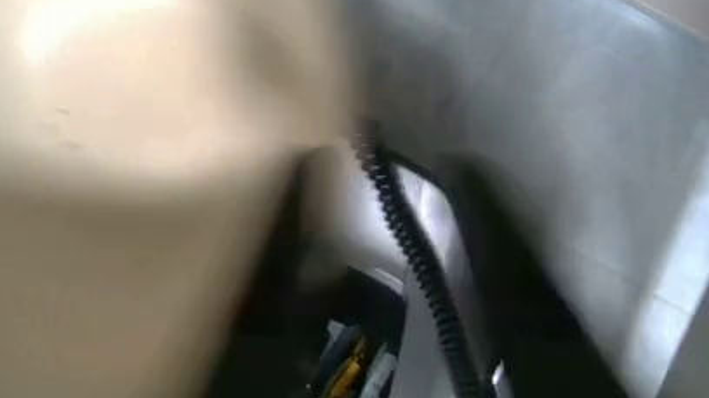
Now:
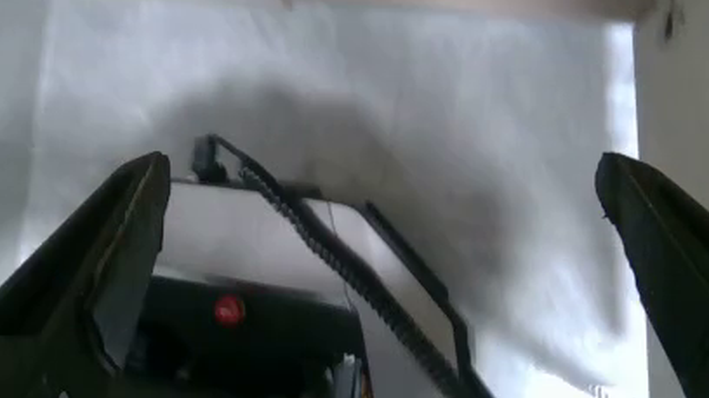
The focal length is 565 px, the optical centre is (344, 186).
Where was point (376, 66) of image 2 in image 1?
[485, 11]
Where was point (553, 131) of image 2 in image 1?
[641, 154]
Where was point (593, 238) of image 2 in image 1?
[630, 272]
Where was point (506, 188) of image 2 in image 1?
[567, 193]
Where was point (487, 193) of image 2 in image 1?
[546, 191]
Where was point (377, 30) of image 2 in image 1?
out of view
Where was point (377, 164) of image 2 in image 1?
[445, 117]
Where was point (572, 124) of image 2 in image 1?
[664, 154]
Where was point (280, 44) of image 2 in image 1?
out of view
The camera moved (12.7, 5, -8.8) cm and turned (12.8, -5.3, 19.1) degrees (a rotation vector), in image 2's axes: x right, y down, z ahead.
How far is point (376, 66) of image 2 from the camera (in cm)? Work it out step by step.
Match in image 1: (485, 11)
Lens distortion: small
Corrected for the turn = (485, 11) rotated by (-12.8, 5.3, -19.1) degrees = (489, 95)
Parallax in x = 489 - 376 = 113 px
Pixels from centre = 489 - 344 = 145 px
Depth = (focal length * move right - pixels from centre * move ahead) / parallax = (565 * 12.7 - 145 * (-8.8)) / 113 = (7175.5 - (-1276)) / 113 = 8451.5 / 113 = 74.8 cm
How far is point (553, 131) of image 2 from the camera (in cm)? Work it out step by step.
Match in image 1: (641, 154)
Lens distortion: small
Corrected for the turn = (641, 154) rotated by (-12.8, 5.3, -19.1) degrees = (701, 171)
Parallax in x = 701 - 553 = 148 px
Pixels from centre = 701 - 344 = 357 px
Depth = (focal length * move right - pixels from centre * move ahead) / parallax = (565 * 12.7 - 357 * (-8.8)) / 148 = (7175.5 - (-3141.6)) / 148 = 10317.1 / 148 = 69.7 cm
